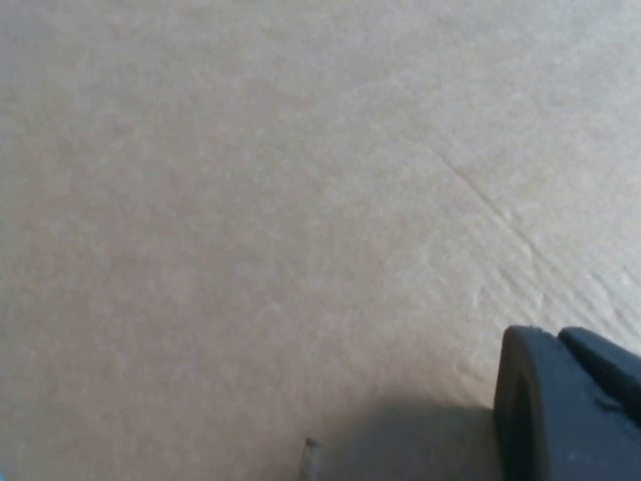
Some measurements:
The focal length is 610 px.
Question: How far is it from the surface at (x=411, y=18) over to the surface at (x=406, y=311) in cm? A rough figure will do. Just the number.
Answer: 8

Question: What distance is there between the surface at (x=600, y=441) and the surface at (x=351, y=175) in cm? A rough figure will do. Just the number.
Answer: 6

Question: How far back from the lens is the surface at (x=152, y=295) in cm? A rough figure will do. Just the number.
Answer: 10

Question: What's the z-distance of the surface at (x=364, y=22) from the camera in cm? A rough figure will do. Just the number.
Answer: 14

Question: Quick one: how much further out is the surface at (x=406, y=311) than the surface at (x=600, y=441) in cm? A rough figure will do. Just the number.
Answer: 3

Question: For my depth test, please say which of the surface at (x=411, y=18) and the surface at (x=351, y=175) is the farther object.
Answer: surface at (x=411, y=18)

